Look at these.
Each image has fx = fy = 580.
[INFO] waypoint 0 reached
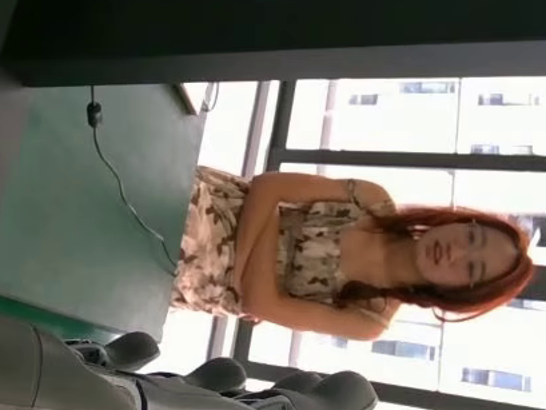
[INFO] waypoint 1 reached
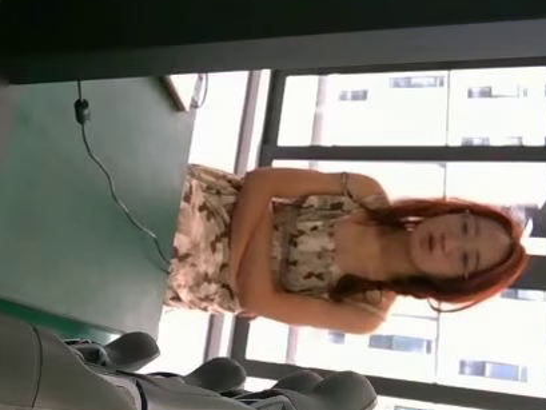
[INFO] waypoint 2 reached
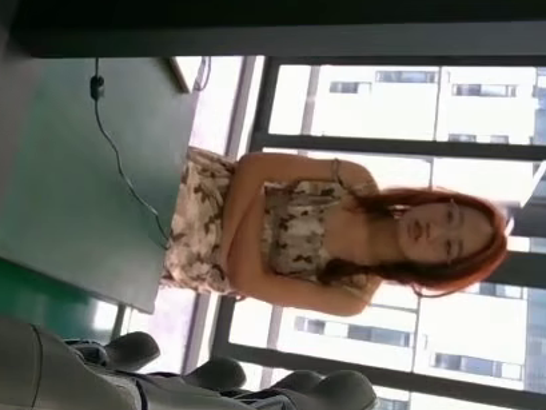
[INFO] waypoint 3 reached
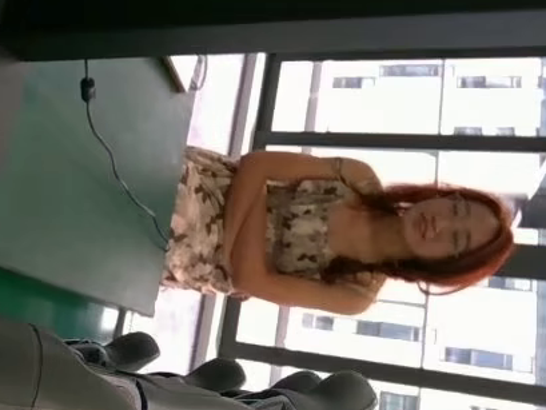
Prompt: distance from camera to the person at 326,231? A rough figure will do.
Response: roughly 4 feet

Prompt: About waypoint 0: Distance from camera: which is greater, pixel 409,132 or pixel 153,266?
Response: pixel 409,132

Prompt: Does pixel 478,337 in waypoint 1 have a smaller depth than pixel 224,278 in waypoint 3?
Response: no

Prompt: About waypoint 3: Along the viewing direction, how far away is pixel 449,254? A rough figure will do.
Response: roughly 3 feet

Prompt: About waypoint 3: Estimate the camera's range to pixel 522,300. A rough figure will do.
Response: roughly 9 feet

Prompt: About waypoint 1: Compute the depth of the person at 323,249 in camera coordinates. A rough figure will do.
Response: roughly 4 feet

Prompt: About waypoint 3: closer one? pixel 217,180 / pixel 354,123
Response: pixel 217,180

